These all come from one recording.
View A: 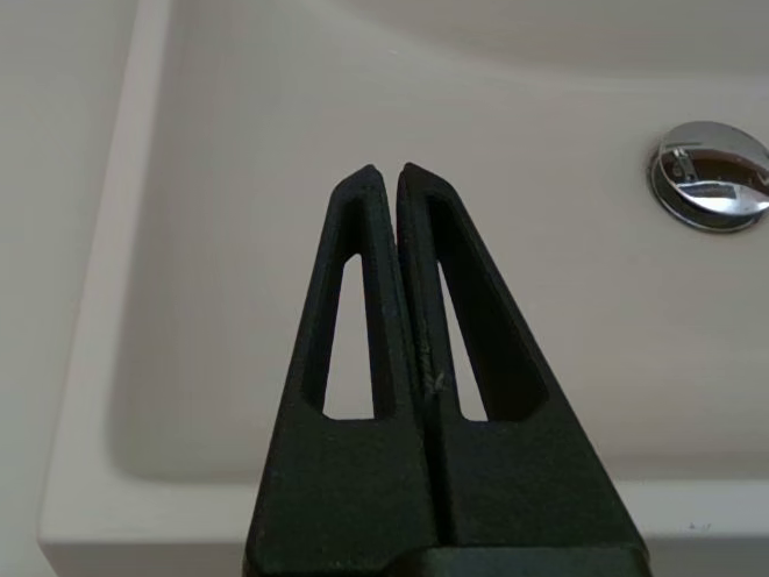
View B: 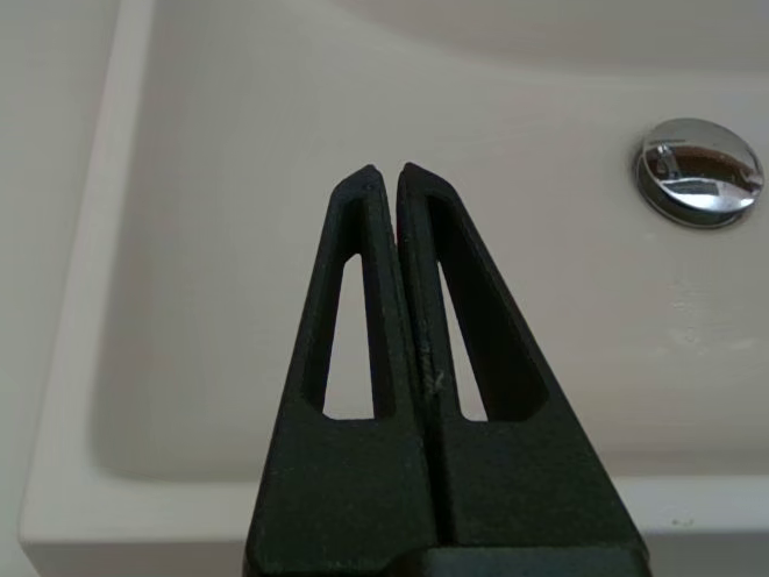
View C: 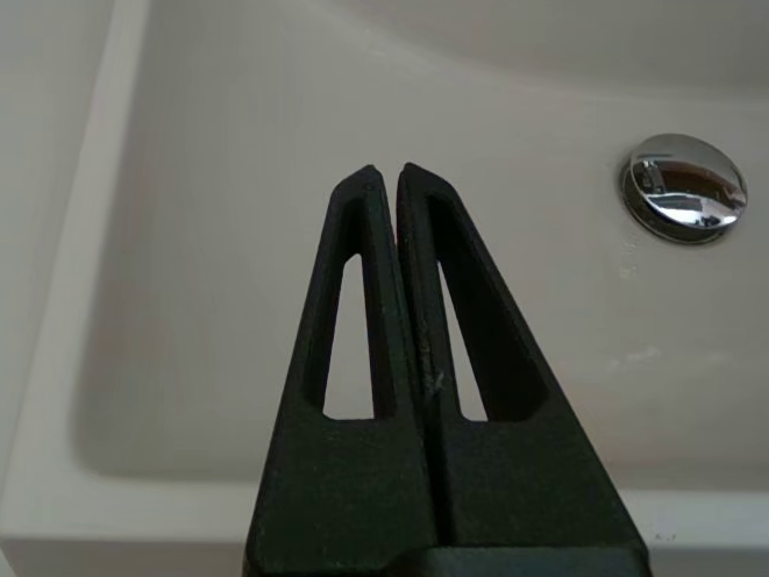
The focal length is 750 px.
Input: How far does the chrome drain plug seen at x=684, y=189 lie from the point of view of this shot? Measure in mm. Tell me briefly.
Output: 429 millimeters.
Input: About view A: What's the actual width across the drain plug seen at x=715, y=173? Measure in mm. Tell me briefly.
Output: Probably around 69 millimeters.
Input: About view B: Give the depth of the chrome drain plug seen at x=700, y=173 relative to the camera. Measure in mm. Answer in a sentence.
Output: The camera is 425 millimeters from the chrome drain plug seen at x=700, y=173.
